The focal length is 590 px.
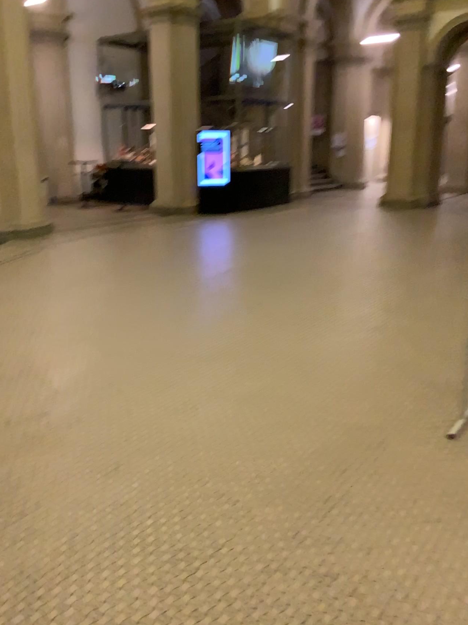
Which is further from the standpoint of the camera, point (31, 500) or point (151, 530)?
point (31, 500)

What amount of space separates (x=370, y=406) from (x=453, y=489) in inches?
33.1

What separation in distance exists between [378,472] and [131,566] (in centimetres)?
122

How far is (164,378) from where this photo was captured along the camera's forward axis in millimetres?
3804

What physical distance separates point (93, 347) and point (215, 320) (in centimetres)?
110

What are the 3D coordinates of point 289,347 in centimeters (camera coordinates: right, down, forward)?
(41, 26, 435)

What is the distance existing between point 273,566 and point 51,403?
5.92 feet

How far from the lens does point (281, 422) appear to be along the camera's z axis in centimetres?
323

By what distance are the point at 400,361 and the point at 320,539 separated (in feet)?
6.60

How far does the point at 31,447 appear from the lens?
9.69ft

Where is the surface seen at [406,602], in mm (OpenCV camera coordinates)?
(575, 970, 2005)

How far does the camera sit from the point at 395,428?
3172mm

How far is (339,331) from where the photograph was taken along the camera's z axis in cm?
467

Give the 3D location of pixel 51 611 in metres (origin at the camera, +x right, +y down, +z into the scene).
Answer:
(-0.60, 0.99, 1.96)

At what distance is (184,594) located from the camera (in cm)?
203

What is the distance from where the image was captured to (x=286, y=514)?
2.46 m

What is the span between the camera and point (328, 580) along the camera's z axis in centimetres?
210

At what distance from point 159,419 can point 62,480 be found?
2.32ft

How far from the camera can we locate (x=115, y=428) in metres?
3.15
